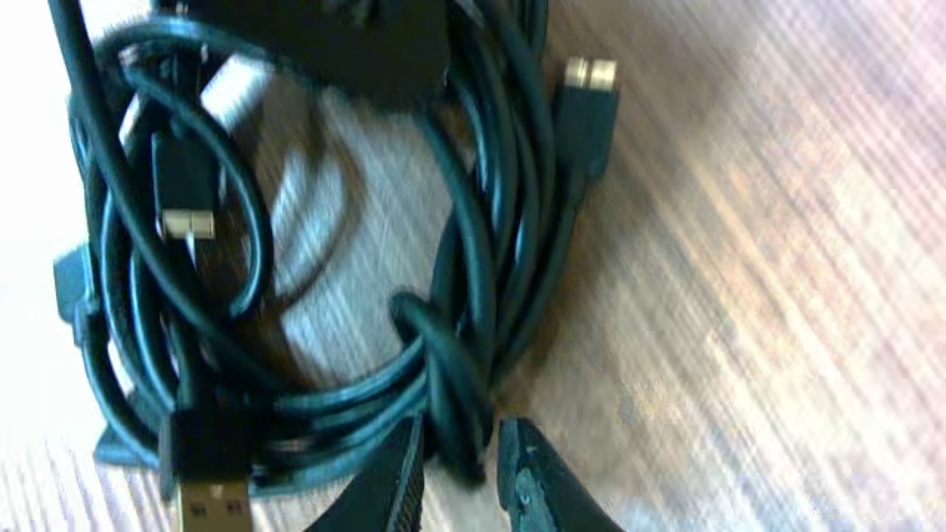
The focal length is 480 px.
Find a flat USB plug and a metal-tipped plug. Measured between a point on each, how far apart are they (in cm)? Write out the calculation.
Flat USB plug: pixel (209, 495), depth ≈ 10.6 cm
Metal-tipped plug: pixel (590, 74), depth ≈ 11.3 cm
Offset in the image plane ≈ 13.0 cm
Depth offset = 11.3 - 10.6 = 0.7 cm
Total distance = sqrt(offset in the image plane^2 + depth offset^2) = sqrt(13.0^2 + 0.7^2) = 13.0 cm
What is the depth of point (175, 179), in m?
0.119
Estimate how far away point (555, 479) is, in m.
0.067
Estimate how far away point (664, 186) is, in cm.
11.3
